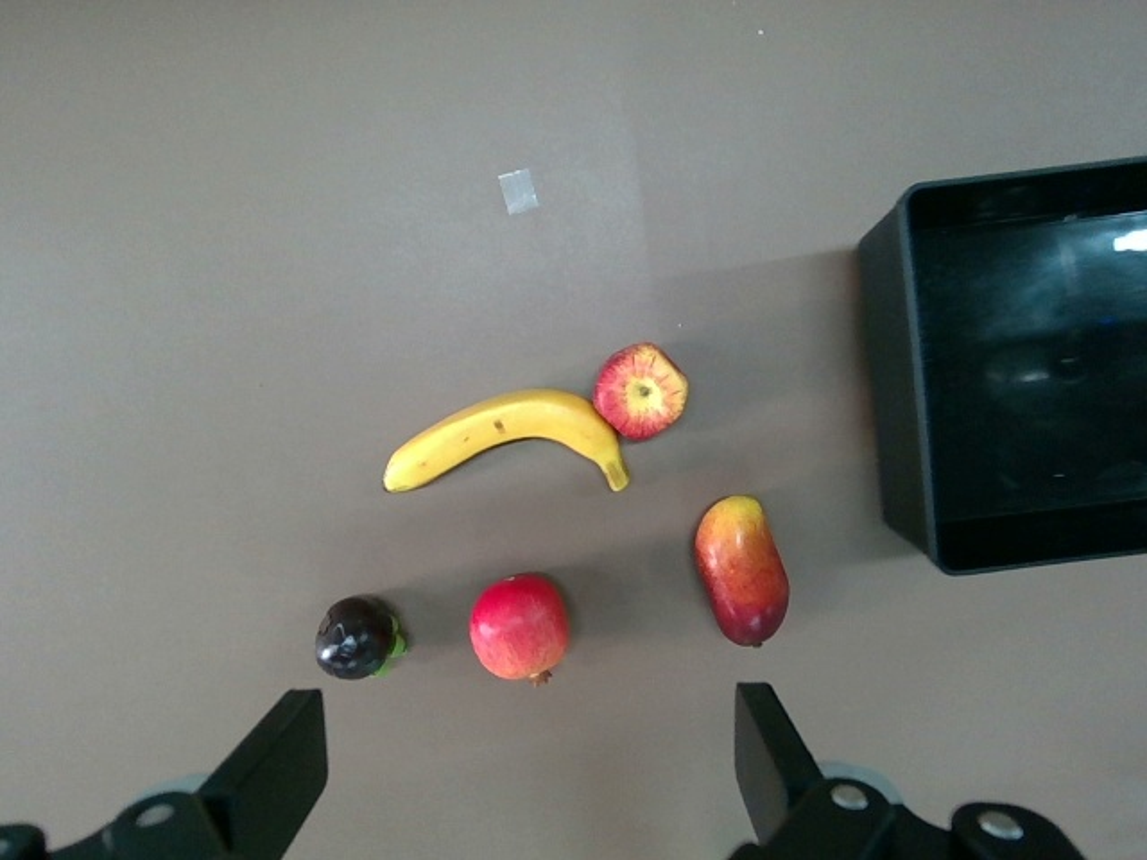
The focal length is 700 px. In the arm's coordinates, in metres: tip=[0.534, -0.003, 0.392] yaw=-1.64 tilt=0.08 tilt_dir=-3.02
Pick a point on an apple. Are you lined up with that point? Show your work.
Apple: at (642, 389)
Spot straight below the gripper: (558, 438)
Offset right in the image: about 0.061 m
Offset up in the image: about 0.039 m
Image right, in the arm's axes = (cos(yaw), sin(yaw)) = (cos(-1.64), sin(-1.64)) = (-0.069, -0.998)
Image up, in the arm's axes = (-sin(yaw), cos(yaw)) = (0.998, -0.069)
Move = offset right * image right + offset up * image up = 0.061 * (-0.069, -0.998) + 0.039 * (0.998, -0.069) = (0.035, -0.064) m
Target = tip + move = (0.534, -0.003) + (0.035, -0.064) = (0.569, -0.067) m
Distance to move = sqrt(0.035^2 + (-0.064)^2) = 0.073 m
Lined up (within 0.02 m)? 0.073 >= 0.02, so no
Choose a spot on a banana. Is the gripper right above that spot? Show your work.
Banana: at (531, 412)
Spot straight below the gripper: (558, 438)
Offset right in the image: about -0.019 m
Offset up in the image: about 0.021 m
Image right, in the arm's axes = (cos(yaw), sin(yaw)) = (cos(-1.64), sin(-1.64)) = (-0.069, -0.998)
Image up, in the arm's axes = (-sin(yaw), cos(yaw)) = (0.998, -0.069)
Move = offset right * image right + offset up * image up = -0.019 * (-0.069, -0.998) + 0.021 * (0.998, -0.069) = (0.022, 0.018) m
Target = tip + move = (0.534, -0.003) + (0.022, 0.018) = (0.556, 0.015) m
Distance to move = sqrt(0.022^2 + 0.018^2) = 0.028 m
Lined up (within 0.02 m)? 0.028 >= 0.02, so no
